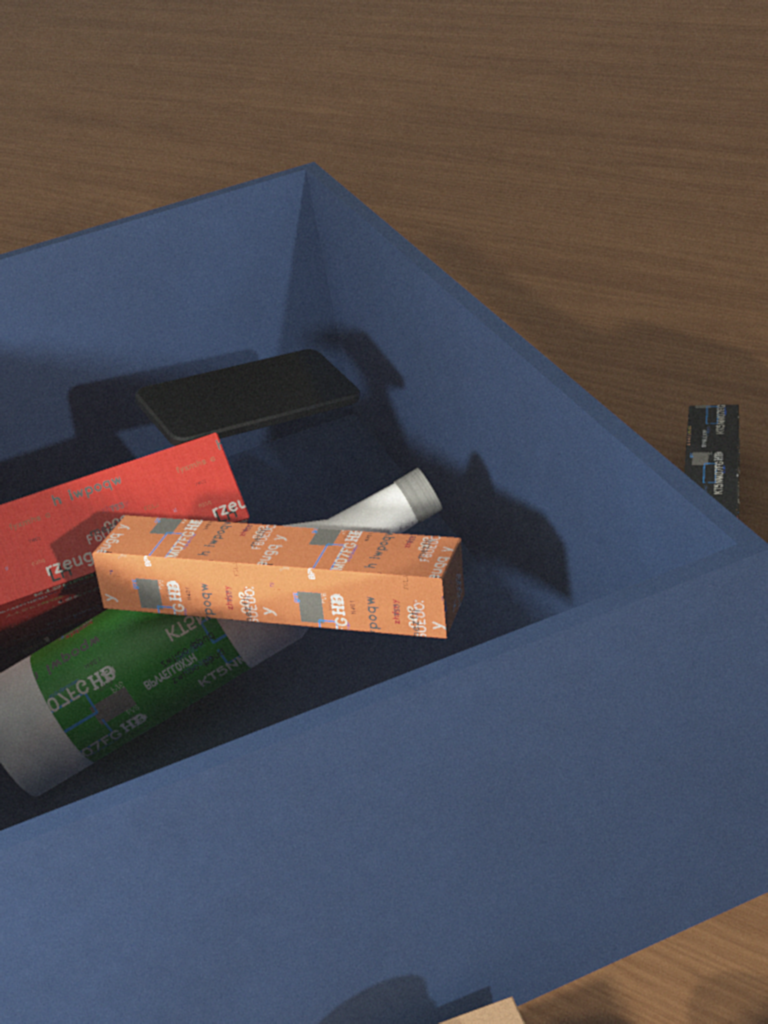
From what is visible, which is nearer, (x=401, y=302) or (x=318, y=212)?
(x=401, y=302)

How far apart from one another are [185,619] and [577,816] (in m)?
0.288

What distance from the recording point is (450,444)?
97.6 centimetres

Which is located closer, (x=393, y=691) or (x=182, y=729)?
(x=393, y=691)

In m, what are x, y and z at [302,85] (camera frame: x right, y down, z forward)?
(-0.113, -0.591, 1.985)

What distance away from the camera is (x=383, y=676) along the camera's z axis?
3.027ft

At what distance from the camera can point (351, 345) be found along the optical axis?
1138 mm

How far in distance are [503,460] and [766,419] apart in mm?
317

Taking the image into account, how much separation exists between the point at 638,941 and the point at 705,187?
96.7 cm

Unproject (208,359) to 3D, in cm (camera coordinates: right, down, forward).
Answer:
(-13.9, -12.1, 113.3)

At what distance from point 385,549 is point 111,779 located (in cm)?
24.2

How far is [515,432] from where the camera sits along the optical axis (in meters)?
0.845

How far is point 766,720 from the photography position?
0.672 m

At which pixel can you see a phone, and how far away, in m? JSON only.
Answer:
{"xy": [246, 396], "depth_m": 0.966}

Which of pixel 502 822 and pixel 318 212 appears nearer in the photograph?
pixel 502 822

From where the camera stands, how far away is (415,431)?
3.436ft

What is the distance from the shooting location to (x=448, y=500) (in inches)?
40.44

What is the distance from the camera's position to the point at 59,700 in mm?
836
